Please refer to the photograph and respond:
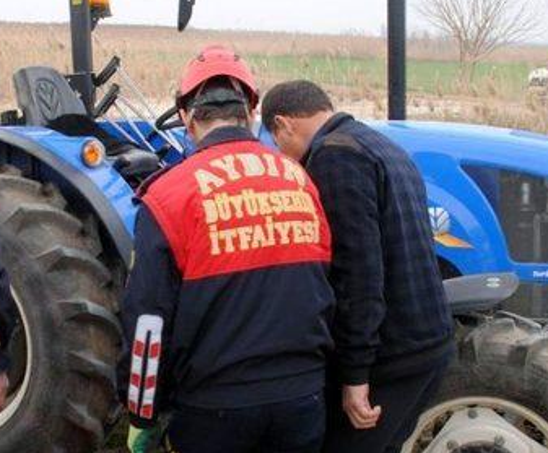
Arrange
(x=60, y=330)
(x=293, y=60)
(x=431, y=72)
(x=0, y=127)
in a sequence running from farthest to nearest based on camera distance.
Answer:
(x=431, y=72) > (x=293, y=60) > (x=0, y=127) > (x=60, y=330)

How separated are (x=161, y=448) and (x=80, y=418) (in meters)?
0.58

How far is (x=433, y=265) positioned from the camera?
293cm

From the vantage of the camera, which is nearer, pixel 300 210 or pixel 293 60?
pixel 300 210

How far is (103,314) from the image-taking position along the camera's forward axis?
3530 millimetres

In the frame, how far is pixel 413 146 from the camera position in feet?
13.2

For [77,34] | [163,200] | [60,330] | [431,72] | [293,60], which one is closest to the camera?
[163,200]

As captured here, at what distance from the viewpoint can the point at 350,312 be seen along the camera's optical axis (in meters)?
2.73

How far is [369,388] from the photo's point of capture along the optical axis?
9.47 ft

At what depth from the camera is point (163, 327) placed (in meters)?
2.54

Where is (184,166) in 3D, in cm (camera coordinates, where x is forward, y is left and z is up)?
(260, 23, 16)

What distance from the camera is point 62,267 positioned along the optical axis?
140 inches

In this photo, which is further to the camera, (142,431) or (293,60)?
(293,60)

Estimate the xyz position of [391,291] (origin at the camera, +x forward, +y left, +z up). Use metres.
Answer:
(2.86, -0.33, -0.19)

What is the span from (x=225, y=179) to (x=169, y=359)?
493 millimetres

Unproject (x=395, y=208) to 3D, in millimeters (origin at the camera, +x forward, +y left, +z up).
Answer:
(2826, -341, 49)

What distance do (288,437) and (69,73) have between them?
9.85ft

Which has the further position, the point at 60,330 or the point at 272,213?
the point at 60,330

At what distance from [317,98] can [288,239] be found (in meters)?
0.59

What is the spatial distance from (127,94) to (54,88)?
37cm

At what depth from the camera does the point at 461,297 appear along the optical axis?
11.2 ft

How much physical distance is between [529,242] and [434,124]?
68 centimetres

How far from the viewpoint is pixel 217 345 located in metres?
2.52
